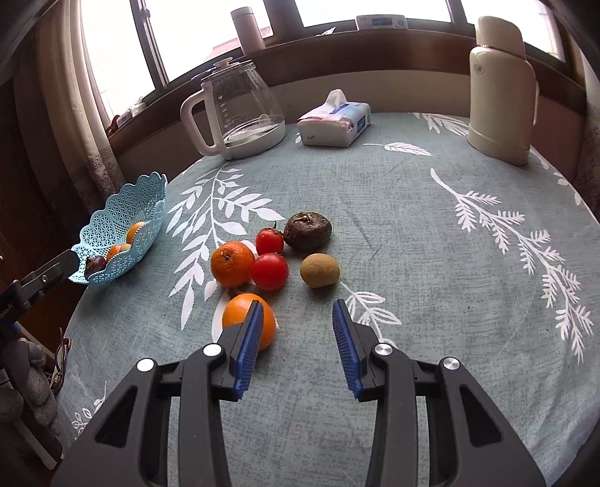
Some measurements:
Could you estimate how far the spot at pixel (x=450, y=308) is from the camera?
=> 5.2 inches.
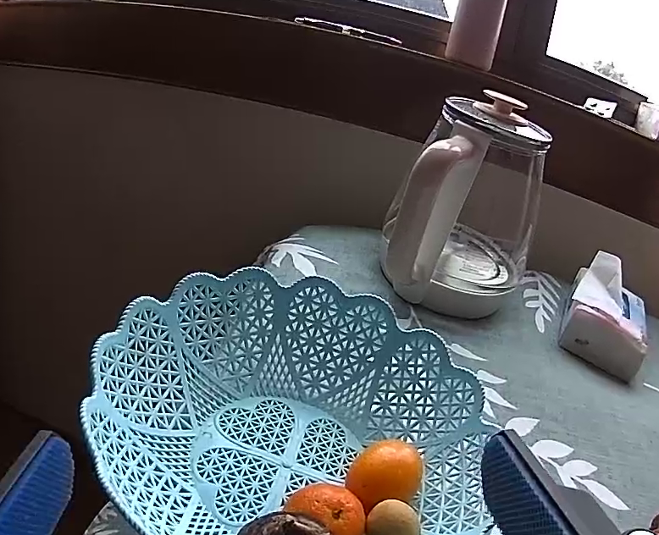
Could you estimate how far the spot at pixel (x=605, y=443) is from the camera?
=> 14.2 inches.
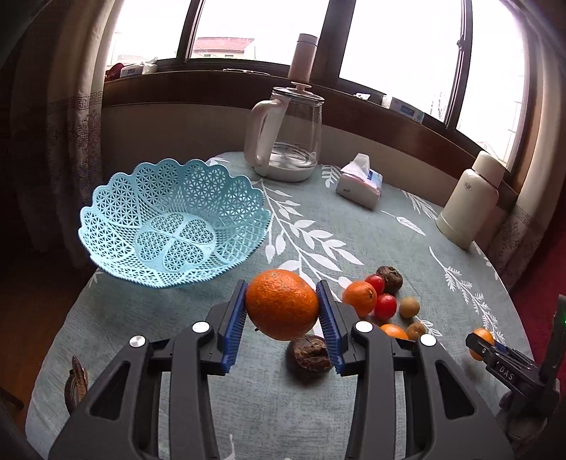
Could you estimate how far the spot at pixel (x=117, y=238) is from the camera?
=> 8.0 inches.
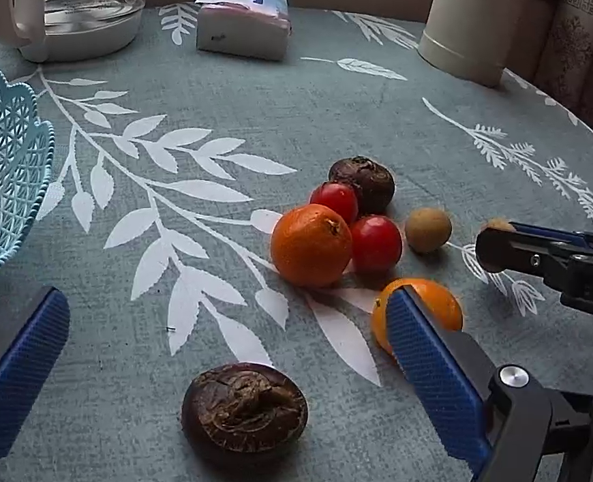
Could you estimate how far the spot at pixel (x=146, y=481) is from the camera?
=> 4.8 inches.
